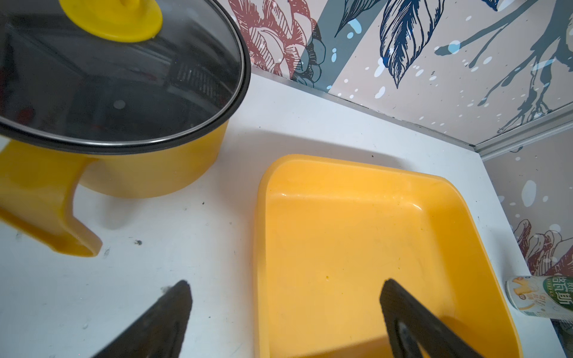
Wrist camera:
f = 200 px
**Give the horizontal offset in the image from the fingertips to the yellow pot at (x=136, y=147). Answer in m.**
0.083 m left.

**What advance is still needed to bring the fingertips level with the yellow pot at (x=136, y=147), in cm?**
4.4 cm.

